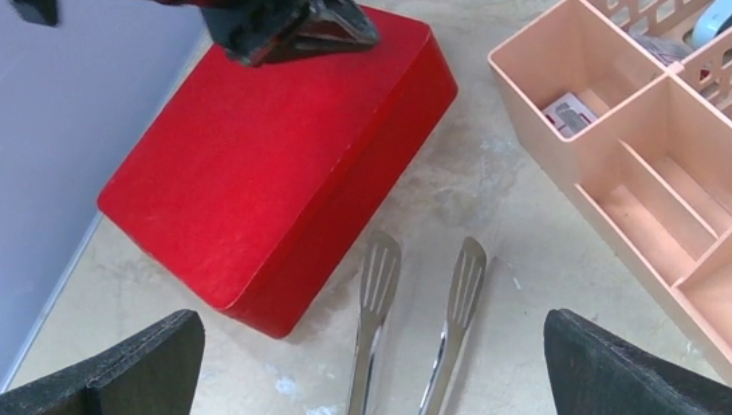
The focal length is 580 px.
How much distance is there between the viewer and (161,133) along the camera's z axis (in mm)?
495

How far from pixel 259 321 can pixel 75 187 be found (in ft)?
1.11

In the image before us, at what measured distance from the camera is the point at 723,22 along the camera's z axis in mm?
359

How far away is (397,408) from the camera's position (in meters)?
0.37

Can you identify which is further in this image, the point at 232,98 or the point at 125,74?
the point at 125,74

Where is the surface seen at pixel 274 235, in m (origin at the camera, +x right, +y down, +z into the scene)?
(-0.061, 0.019, 0.390)

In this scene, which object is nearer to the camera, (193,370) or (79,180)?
(193,370)

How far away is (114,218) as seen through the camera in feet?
1.54

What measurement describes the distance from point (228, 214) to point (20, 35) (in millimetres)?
311

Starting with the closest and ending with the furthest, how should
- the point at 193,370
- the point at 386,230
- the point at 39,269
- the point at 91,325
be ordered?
the point at 193,370 < the point at 386,230 < the point at 91,325 < the point at 39,269

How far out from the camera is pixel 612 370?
10.4 centimetres

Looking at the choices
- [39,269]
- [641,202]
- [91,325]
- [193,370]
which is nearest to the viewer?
[193,370]

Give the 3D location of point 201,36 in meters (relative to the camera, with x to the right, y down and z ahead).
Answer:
(-0.195, -0.200, 0.713)

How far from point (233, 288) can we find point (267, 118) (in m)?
0.14

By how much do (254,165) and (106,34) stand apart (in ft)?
1.01

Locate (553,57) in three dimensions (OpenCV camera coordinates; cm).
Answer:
(11.8, -9.4, 37.6)

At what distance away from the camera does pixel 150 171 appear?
478 mm

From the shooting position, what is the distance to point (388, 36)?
0.43 meters

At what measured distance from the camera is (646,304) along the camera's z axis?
33.4 centimetres

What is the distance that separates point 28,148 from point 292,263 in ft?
1.14

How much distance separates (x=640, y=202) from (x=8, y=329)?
60.0 centimetres

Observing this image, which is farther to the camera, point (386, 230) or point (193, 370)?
point (386, 230)

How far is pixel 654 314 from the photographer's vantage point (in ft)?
1.08
